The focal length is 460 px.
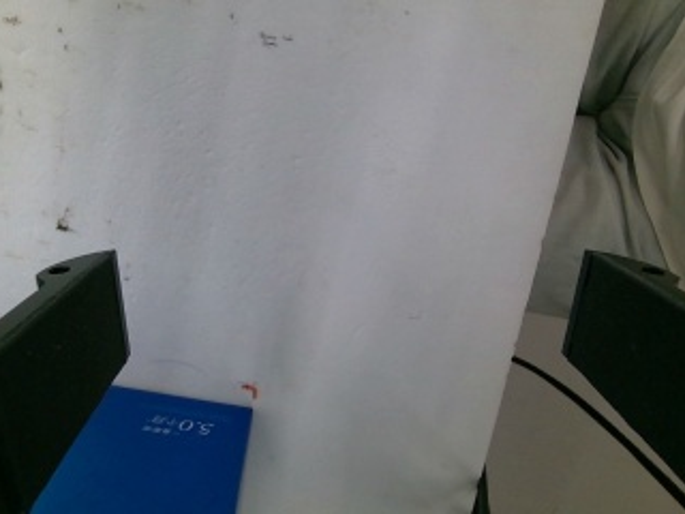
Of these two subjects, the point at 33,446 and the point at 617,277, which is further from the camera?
the point at 617,277

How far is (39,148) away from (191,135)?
0.079 metres

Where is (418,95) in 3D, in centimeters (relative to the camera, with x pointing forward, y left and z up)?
(24.1, -3.8, 8.3)

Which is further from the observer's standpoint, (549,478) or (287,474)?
(549,478)

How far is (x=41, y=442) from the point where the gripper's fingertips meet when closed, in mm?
69

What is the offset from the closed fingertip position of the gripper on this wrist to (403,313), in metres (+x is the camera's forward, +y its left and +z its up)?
(0.148, -0.033, -0.025)

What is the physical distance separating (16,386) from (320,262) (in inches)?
7.67

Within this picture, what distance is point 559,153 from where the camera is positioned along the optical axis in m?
0.255

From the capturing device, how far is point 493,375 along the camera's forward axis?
0.899ft

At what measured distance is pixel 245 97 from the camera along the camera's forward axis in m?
0.232

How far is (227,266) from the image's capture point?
246mm

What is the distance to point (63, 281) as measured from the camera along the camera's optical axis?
7.6 cm

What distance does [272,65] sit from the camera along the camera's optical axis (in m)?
0.231

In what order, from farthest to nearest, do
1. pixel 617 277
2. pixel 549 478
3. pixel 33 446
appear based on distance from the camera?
pixel 549 478 → pixel 617 277 → pixel 33 446

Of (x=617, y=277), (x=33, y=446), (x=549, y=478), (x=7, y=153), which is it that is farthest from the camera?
(x=549, y=478)

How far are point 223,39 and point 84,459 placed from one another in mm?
209

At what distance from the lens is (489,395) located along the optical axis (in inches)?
10.85

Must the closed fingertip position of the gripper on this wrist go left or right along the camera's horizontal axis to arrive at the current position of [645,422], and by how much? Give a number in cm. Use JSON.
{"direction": "right", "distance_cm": 5.1}

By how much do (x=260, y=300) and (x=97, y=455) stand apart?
0.349 ft

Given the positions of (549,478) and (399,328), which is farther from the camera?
(549,478)

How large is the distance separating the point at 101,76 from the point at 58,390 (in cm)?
20.4

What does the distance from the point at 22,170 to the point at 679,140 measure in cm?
42.4

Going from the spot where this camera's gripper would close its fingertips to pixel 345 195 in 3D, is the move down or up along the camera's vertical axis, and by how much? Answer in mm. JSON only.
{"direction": "up", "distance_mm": 39}

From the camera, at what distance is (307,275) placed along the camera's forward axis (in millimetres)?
252

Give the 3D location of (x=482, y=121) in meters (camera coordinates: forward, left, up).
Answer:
(0.247, -0.072, 0.071)

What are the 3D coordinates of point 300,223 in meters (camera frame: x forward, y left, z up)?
(0.246, 0.023, 0.018)

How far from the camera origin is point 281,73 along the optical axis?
23.2 centimetres
